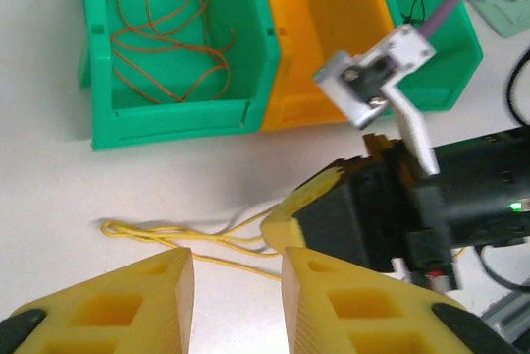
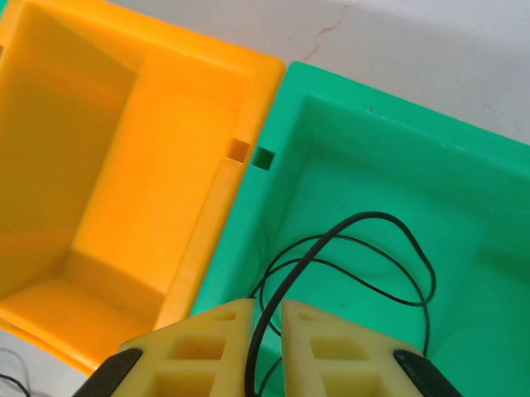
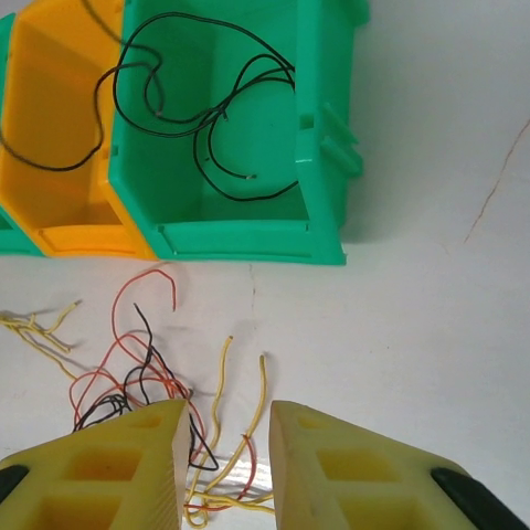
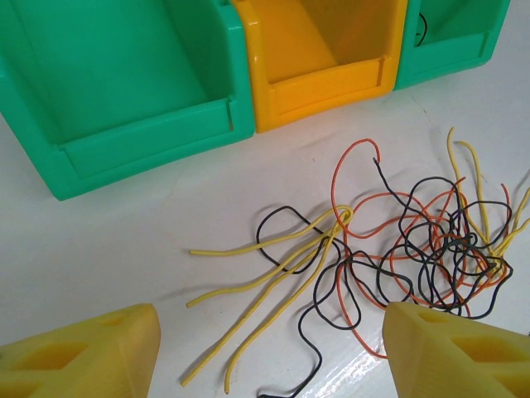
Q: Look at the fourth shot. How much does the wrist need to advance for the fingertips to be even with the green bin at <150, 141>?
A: About 10.7 centimeters.
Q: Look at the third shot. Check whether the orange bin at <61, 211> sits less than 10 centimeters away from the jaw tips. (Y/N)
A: N.
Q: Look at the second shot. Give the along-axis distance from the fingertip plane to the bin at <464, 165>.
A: About 3.6 centimeters.
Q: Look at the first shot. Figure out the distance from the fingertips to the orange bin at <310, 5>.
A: About 34.3 centimeters.
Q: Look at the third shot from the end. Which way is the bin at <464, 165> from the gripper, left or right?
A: Right.
